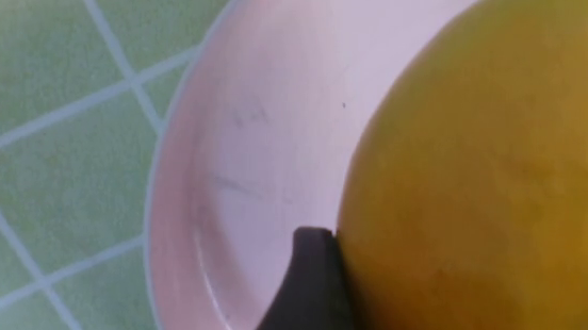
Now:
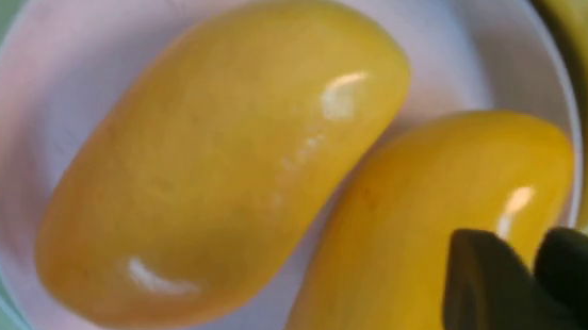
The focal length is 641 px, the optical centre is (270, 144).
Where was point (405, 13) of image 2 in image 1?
out of view
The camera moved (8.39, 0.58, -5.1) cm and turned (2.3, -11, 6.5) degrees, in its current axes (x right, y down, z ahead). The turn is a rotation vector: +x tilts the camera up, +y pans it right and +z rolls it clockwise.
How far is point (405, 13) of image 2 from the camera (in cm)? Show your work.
Match in image 1: out of view, so can't triangulate
Depth ≈ 19.5 cm
